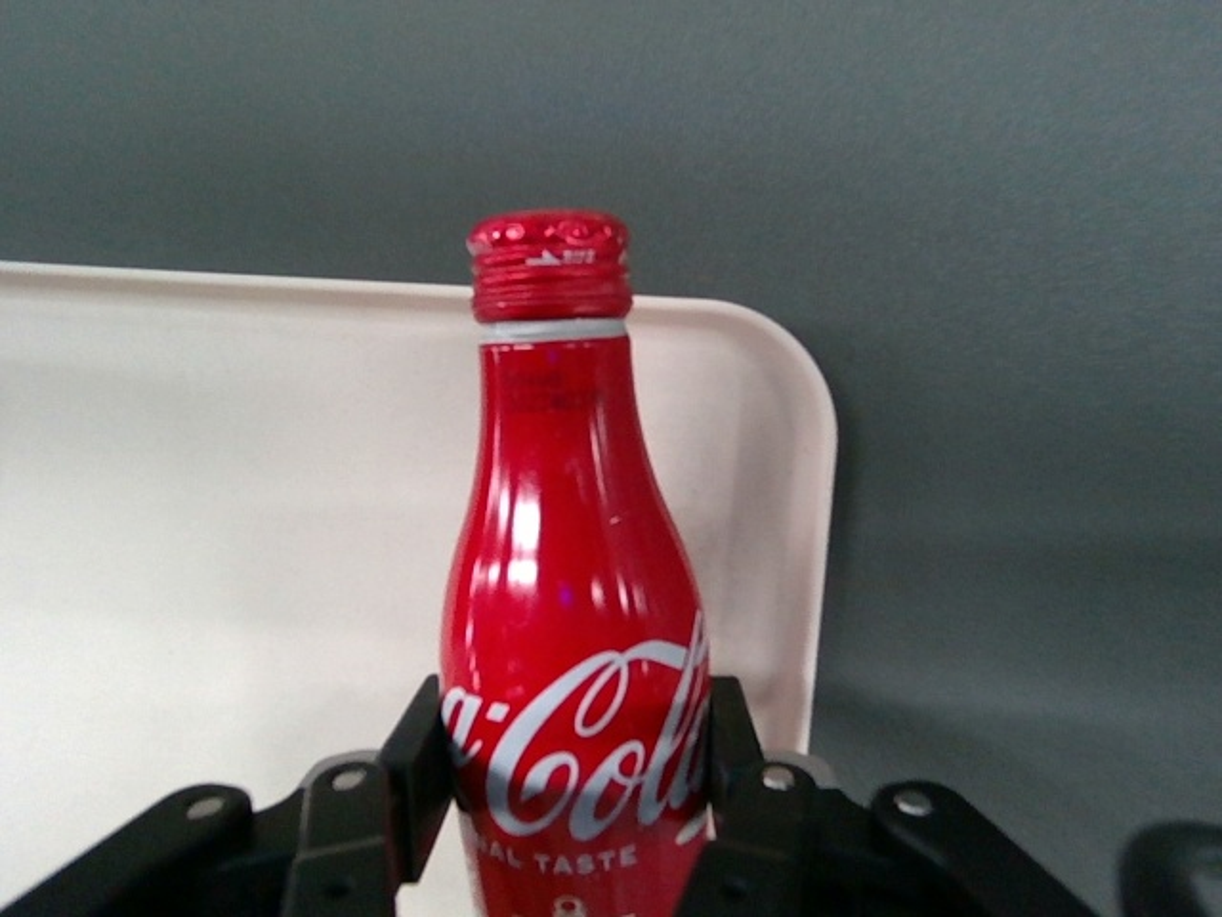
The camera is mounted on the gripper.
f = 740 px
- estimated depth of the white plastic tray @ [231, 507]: 22.4 centimeters.
